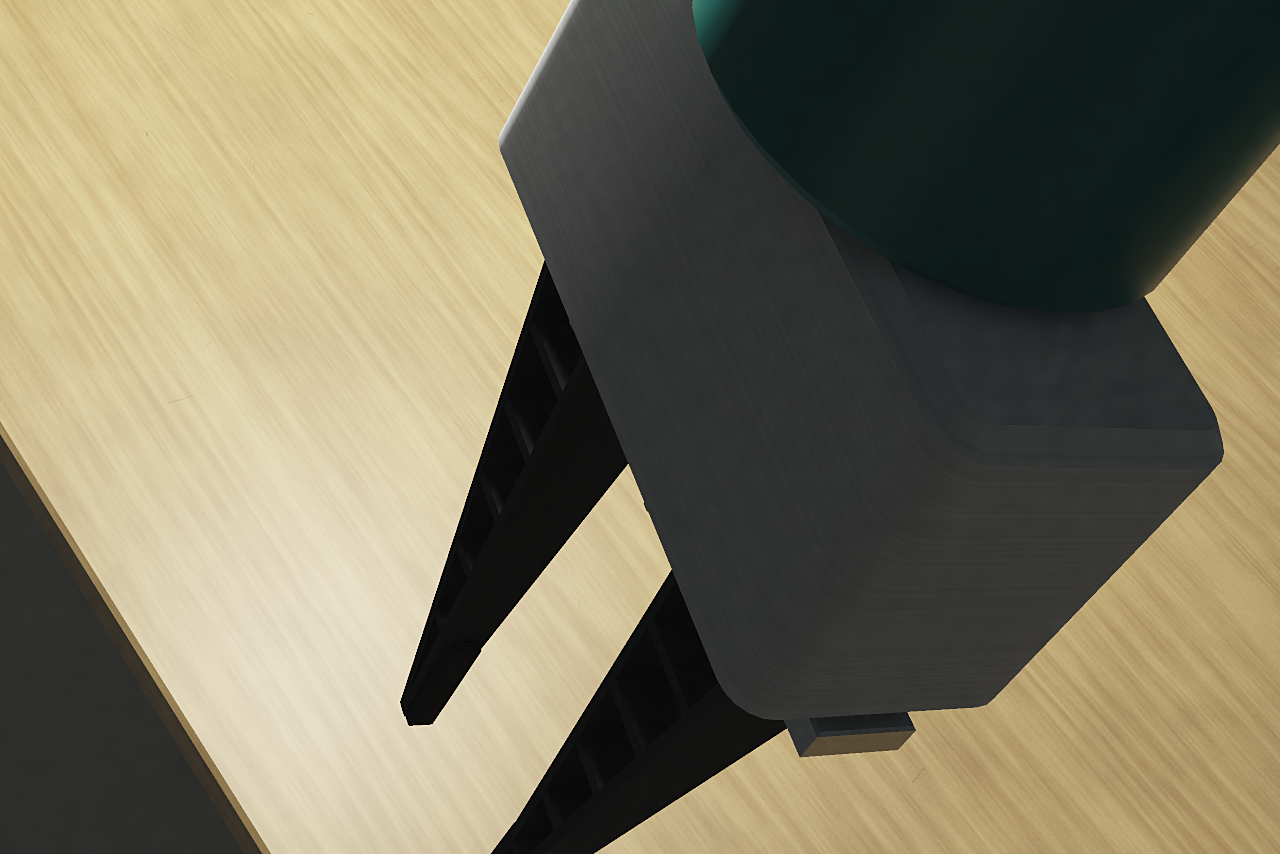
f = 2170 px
Q1. What's nearer the camera in this picture, the point at <558, 340> or the point at <711, 381>? Answer in a sentence.
A1. The point at <711, 381> is closer.

Q2. How far apart are the point at <516, 565> and the point at <772, 470> in real space, point to point? Tell me briefly.
A2. About 11.2cm, straight-line.

Q3. Check which of the point at <630, 513> and the point at <723, 513> is farther from the camera. Answer in a sentence.
A3. That would be the point at <630, 513>.

Q4. Determine whether the point at <516, 565> is located at a distance greater than 28cm from the camera. Answer yes or no.
A4. yes

Q5. Let me know the depth of the point at <772, 470>. Tell me briefly.
A5. 27.3cm from the camera.

Q6. Check: the point at <909, 331> nearer than 41cm to camera? Answer yes or no.
A6. yes

